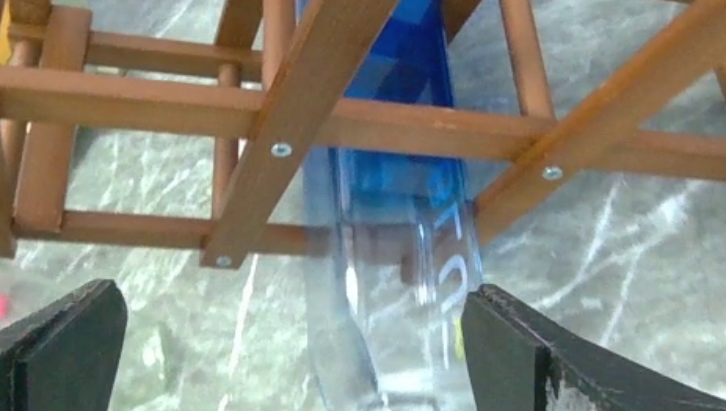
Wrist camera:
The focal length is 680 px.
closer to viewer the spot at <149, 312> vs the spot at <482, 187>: the spot at <482, 187>
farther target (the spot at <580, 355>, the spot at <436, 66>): the spot at <436, 66>
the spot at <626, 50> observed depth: 36 centimetres
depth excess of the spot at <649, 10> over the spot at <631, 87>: 15 centimetres
